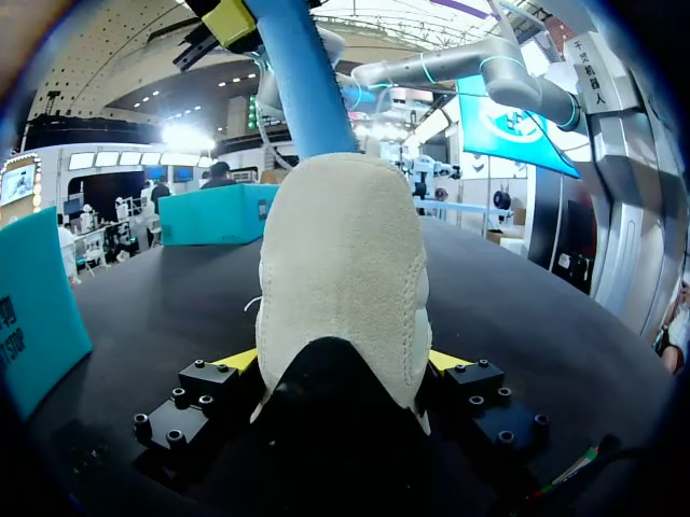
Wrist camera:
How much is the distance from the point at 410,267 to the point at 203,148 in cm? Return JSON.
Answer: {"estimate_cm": 709.0}
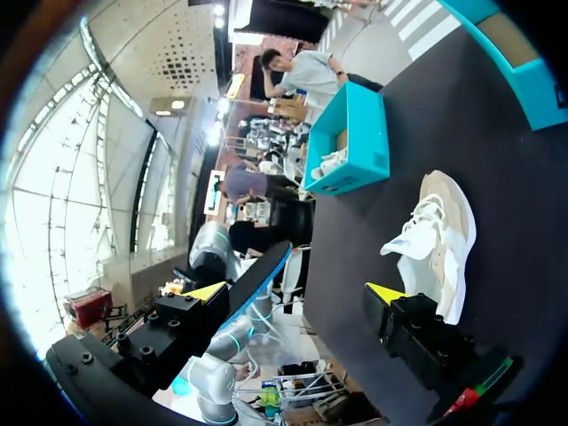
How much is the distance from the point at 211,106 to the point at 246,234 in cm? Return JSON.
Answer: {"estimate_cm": 558.7}
